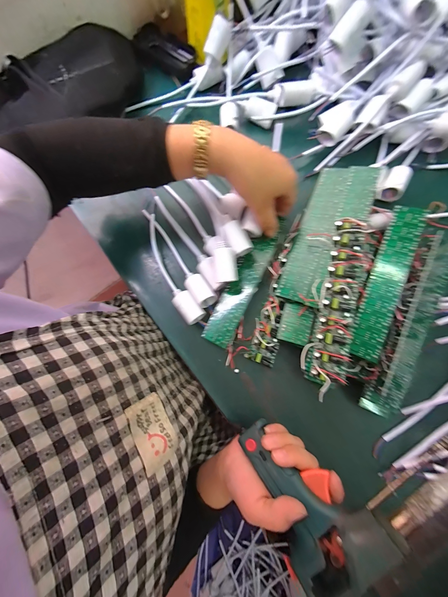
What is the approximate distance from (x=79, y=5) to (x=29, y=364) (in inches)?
21.58

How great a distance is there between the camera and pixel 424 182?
0.361 meters

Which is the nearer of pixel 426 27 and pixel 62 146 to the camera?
pixel 62 146

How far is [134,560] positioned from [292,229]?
0.380 metres

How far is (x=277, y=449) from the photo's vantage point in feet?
0.776

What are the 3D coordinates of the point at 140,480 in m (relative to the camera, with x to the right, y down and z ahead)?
(-0.070, 0.153, 0.193)

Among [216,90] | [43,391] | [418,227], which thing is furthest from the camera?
[216,90]

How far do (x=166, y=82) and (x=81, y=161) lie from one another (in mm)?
282

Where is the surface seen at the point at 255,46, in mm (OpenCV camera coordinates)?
(50, -401, 365)

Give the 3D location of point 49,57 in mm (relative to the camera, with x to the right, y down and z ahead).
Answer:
(-275, -380, 362)

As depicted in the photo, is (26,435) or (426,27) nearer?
(26,435)

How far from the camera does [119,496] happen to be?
0.177m

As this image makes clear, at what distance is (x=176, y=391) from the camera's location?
28.1cm

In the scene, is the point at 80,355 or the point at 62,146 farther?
the point at 62,146

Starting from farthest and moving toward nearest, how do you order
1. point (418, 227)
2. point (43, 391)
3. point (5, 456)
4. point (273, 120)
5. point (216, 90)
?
point (216, 90), point (273, 120), point (418, 227), point (43, 391), point (5, 456)

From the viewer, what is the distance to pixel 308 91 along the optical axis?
1.113 ft

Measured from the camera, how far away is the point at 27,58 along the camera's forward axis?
35.9 centimetres

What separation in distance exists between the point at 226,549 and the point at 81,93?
971 mm

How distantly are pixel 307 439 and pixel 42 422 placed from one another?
0.277 meters

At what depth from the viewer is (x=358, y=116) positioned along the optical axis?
1.120ft

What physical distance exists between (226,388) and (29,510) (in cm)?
21.6

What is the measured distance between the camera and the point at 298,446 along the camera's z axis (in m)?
0.243

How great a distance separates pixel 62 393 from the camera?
173 millimetres
